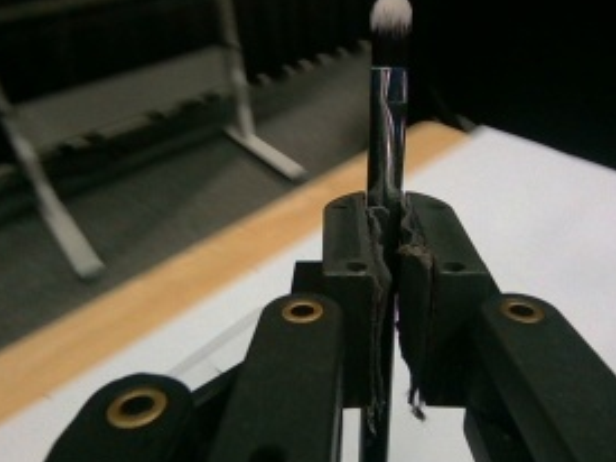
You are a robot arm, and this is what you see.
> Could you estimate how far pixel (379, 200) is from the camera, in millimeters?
approximately 98 mm
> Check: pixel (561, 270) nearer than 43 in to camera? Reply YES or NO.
YES
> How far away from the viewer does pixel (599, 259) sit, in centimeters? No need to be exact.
approximately 45 cm
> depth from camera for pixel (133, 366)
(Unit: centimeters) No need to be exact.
approximately 41 cm
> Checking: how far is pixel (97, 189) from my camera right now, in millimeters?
approximately 1807 mm
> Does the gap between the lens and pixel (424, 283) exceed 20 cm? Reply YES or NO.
NO
